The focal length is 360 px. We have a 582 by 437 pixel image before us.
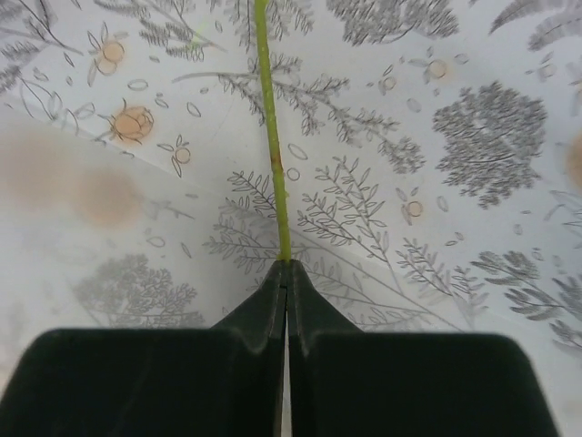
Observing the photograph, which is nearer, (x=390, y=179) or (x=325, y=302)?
(x=325, y=302)

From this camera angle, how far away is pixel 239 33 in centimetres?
17.9

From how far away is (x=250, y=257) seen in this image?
0.570 feet

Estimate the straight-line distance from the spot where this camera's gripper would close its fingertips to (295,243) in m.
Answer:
0.027

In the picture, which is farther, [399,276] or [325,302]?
[399,276]

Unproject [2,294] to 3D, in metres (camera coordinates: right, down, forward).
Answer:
(-0.140, 0.035, 0.171)

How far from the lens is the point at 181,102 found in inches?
6.98

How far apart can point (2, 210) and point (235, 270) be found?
11.8 centimetres

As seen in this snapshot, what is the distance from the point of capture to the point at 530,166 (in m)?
0.178

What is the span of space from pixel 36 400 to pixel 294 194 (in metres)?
0.150

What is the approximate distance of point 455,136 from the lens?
7.02 inches

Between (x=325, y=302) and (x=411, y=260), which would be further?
(x=411, y=260)

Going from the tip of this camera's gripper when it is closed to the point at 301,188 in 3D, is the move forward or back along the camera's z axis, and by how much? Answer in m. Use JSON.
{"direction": "forward", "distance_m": 0.027}

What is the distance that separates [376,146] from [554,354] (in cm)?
13.5

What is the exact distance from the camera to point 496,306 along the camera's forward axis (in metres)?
0.174

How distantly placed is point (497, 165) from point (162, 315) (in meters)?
0.182

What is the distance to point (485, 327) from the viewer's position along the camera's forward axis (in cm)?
17.4

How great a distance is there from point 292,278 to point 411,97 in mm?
117

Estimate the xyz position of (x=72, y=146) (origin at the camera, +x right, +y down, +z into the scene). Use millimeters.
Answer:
(-108, -38, 175)

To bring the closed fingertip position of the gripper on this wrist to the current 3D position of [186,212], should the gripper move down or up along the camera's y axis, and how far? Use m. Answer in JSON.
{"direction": "up", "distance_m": 0.024}

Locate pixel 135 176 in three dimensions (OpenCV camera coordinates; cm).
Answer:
(-7.6, -2.3, 17.5)

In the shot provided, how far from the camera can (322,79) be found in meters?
0.179

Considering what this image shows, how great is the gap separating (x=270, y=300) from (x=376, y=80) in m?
0.133

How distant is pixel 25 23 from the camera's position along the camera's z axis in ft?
0.584

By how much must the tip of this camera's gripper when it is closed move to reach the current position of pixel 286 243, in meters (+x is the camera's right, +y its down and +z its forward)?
(-0.001, -0.009, 0.025)
